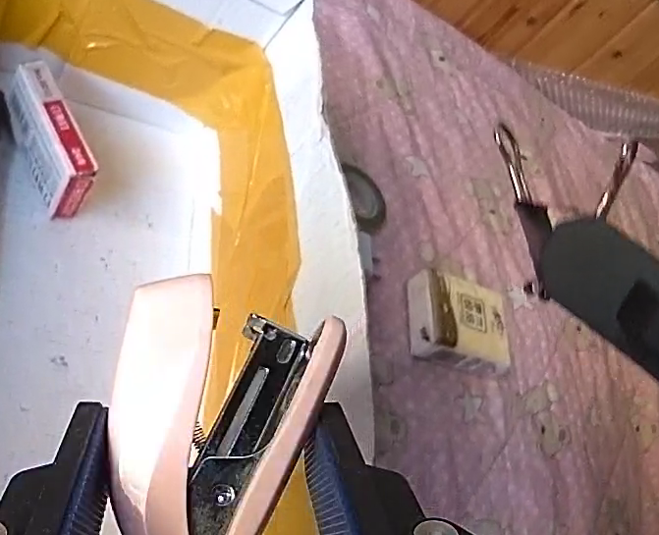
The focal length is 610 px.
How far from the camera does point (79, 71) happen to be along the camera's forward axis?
0.927 ft

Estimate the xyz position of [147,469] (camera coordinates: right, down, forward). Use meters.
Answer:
(-0.031, 0.036, 0.099)

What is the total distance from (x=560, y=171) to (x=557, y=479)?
0.36m

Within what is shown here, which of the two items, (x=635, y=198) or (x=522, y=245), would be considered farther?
(x=635, y=198)

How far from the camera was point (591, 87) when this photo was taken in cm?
74.8

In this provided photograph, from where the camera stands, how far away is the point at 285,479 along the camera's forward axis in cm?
10.7

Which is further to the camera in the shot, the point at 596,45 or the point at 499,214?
the point at 596,45

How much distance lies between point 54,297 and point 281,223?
10.6cm

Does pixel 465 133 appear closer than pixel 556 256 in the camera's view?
No

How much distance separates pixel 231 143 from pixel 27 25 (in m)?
0.12

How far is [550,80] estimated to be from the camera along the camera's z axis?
731mm

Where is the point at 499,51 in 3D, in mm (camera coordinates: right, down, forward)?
(218, -259, 695)

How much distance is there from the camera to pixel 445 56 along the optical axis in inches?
23.66

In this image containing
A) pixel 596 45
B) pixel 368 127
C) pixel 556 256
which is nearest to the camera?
pixel 556 256

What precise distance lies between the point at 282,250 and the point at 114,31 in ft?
0.47

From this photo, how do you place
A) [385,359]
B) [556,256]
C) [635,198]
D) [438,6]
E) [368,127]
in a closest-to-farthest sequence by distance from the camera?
1. [556,256]
2. [385,359]
3. [368,127]
4. [438,6]
5. [635,198]

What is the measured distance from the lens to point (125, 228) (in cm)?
28.3

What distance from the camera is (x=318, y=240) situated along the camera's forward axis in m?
0.20

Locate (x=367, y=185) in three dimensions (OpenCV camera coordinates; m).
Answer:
(0.026, -0.054, 0.402)

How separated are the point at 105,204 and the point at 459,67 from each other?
0.45m

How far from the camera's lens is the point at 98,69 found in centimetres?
28.3

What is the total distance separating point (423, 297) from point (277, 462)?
27.3 cm

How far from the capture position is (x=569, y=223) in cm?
11.3
